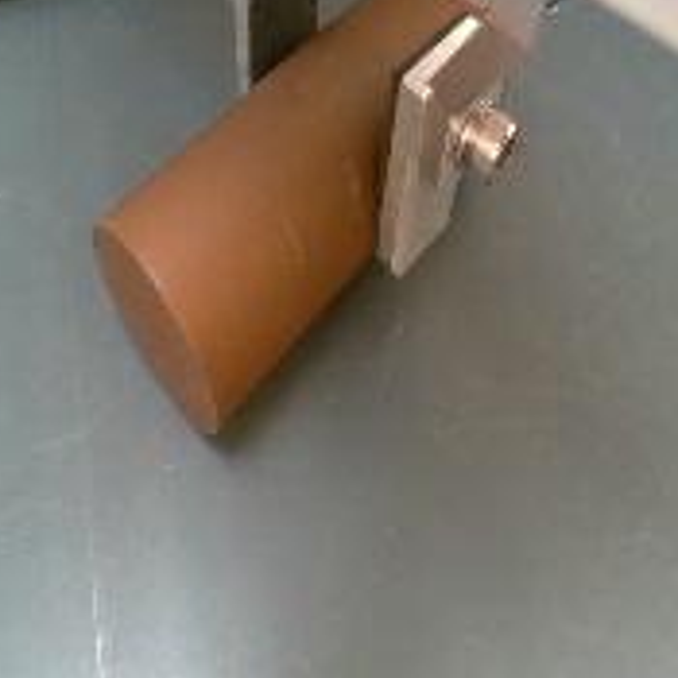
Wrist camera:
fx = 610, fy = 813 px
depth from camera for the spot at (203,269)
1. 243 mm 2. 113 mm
2

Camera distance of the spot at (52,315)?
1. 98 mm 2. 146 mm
2

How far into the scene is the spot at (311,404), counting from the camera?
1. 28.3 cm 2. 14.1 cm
2

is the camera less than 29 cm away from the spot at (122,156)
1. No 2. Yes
2

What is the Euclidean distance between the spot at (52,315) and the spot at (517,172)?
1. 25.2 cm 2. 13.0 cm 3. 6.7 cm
2

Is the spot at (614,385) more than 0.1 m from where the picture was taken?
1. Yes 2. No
1

